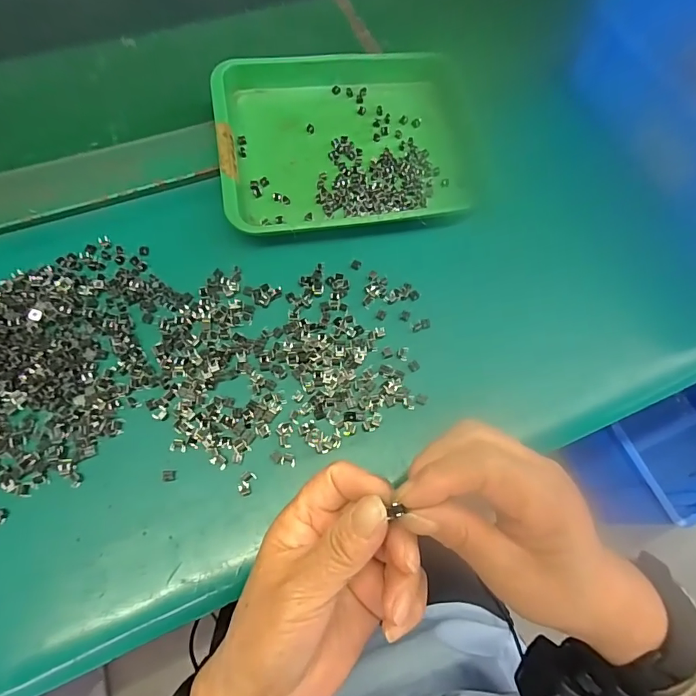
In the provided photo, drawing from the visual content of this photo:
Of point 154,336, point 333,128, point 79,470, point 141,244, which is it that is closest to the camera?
point 79,470

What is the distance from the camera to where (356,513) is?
205mm

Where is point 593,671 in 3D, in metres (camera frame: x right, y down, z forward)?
(0.125, 0.165, 0.230)

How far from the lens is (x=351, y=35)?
1.495 feet

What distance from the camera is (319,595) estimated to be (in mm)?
201

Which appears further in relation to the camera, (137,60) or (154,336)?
(137,60)

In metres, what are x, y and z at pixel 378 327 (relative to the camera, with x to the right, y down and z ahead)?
(0.022, -0.014, 0.325)

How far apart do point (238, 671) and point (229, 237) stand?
27.5 cm

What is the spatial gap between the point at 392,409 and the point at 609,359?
0.543 ft

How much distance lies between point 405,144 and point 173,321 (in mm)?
244

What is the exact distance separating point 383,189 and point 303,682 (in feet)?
1.085

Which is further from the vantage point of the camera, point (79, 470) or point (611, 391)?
point (611, 391)

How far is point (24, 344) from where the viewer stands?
299 mm

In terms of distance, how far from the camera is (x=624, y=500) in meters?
0.878

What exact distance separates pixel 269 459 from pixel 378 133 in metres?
0.285

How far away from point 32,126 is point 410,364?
0.377m

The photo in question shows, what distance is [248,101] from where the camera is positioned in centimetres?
39.1

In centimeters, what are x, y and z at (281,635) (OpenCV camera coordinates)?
(-2.9, 12.6, 19.7)

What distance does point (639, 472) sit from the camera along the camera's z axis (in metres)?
0.833

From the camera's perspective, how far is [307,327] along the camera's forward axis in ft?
1.053

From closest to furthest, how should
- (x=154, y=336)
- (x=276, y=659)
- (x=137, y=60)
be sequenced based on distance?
(x=276, y=659), (x=154, y=336), (x=137, y=60)

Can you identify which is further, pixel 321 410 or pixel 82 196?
pixel 82 196

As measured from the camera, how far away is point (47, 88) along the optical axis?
40.2 centimetres
